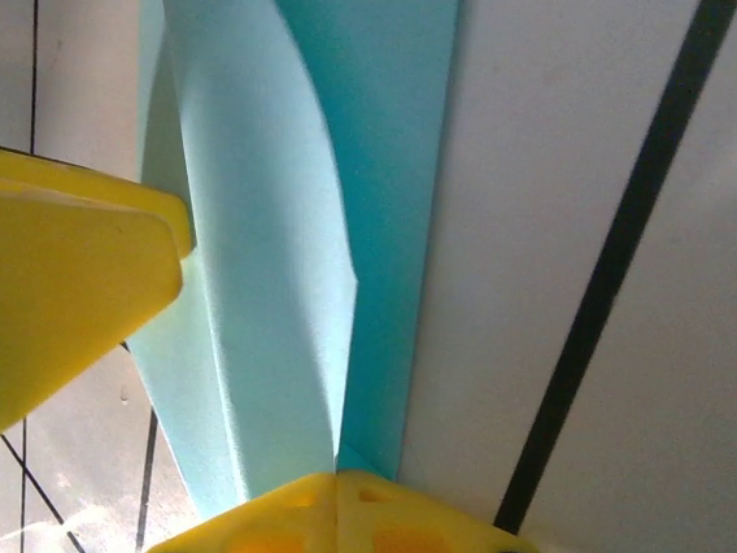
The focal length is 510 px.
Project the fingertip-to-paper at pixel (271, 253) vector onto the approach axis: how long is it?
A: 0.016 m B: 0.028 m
B
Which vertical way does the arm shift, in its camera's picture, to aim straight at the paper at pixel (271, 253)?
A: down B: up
B
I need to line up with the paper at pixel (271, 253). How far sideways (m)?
0.012 m to the left
